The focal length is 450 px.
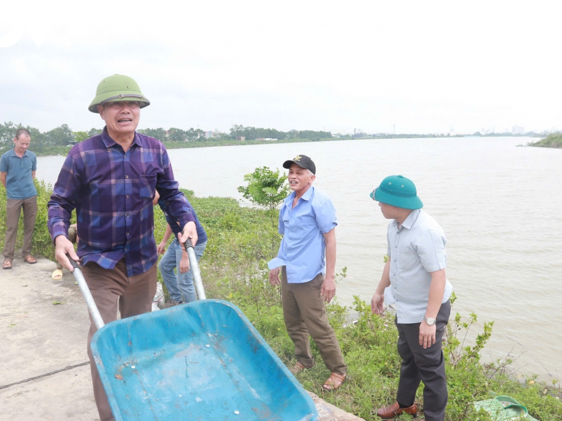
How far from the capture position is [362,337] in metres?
4.62

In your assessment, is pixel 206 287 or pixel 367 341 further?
pixel 206 287

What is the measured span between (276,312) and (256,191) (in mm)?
1447

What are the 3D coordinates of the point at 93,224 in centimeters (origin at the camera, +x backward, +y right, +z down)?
(-239, -101, 8)

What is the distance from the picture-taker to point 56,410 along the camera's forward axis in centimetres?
293

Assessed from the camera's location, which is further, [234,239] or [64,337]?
[234,239]

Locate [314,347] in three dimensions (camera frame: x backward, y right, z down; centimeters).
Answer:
(-406, 30, 125)

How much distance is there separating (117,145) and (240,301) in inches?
111

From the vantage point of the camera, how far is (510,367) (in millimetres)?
5768

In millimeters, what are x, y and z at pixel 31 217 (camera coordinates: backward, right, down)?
(-6462, -3658, 111)

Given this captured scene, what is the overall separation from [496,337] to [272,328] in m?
4.36

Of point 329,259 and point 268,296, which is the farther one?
point 268,296

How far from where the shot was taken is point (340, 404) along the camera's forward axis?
10.6 feet

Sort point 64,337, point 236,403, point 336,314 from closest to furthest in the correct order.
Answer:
point 236,403 → point 64,337 → point 336,314

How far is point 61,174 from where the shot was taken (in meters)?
2.31

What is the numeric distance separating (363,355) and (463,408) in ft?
3.28

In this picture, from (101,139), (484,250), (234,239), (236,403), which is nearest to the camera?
(236,403)

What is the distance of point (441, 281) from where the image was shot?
2613mm

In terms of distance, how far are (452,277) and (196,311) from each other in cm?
858

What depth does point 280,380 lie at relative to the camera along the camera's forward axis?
190 cm

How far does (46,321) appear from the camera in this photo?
434 centimetres

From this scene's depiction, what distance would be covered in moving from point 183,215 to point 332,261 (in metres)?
1.24

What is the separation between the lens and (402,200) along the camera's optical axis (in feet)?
8.88
